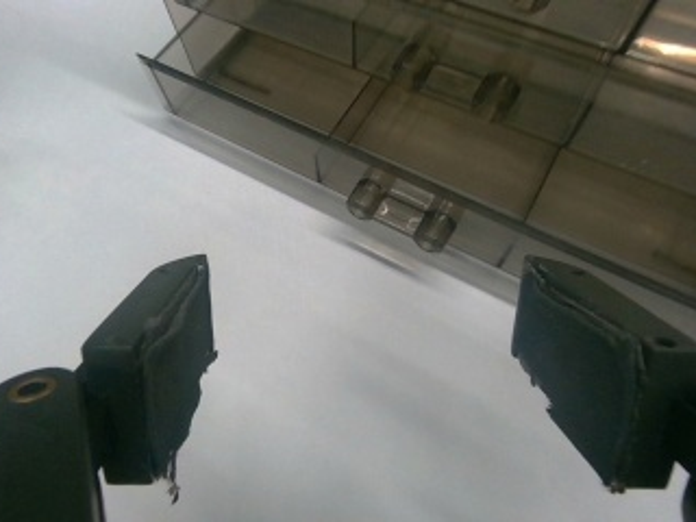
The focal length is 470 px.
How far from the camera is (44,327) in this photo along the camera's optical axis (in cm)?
16.5

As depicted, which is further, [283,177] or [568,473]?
[283,177]

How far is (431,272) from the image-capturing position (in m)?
0.169

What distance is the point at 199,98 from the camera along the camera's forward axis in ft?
0.670

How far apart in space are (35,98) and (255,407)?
0.179 m

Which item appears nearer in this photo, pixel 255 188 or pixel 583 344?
pixel 583 344

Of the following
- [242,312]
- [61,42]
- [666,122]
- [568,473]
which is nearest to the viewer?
[666,122]

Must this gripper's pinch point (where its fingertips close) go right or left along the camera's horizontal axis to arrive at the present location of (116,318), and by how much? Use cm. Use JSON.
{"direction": "left", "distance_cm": 3.8}

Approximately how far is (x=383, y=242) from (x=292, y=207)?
0.038 metres

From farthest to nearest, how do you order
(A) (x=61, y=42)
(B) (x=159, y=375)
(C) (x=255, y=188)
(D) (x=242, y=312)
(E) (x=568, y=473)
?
(A) (x=61, y=42) → (C) (x=255, y=188) → (D) (x=242, y=312) → (E) (x=568, y=473) → (B) (x=159, y=375)

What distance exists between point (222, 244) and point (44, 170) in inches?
3.53

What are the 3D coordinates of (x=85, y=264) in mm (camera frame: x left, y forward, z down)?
(100, 175, 1)

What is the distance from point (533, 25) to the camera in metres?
0.117

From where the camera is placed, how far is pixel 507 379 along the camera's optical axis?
153 millimetres

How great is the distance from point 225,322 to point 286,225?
0.043 meters

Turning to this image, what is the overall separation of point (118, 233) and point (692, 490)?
18.3cm

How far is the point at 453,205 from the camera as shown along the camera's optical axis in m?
0.155

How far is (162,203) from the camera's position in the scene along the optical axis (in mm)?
185

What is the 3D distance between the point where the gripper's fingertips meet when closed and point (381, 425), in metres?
0.058

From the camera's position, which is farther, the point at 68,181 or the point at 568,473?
the point at 68,181

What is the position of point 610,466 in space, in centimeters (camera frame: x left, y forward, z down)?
(-4.0, 7.3, 3.1)

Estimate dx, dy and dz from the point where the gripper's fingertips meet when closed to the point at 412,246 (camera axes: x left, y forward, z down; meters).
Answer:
(-0.020, 0.061, -0.012)

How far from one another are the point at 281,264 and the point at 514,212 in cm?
8.6

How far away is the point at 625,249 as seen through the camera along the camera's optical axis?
0.167m

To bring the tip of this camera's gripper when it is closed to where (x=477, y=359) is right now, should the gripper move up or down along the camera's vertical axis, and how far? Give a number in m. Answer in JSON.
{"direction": "down", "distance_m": 0.026}

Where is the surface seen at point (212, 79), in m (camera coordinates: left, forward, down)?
(0.059, 0.203, -0.079)

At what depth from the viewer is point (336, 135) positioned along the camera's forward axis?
0.186 m
